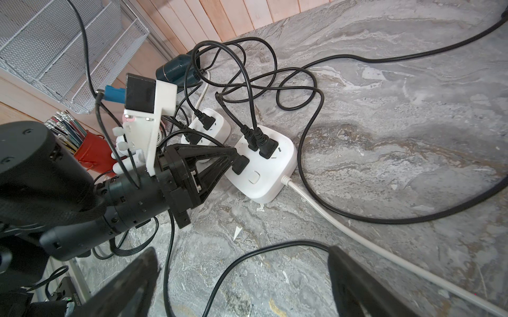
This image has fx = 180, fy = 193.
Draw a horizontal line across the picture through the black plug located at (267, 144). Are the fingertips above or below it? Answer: The fingertips appear below the black plug located at (267, 144) in the picture.
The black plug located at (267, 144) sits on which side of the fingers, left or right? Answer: Looks like right.
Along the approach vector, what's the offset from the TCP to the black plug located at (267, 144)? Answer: Approx. 16.6 cm.
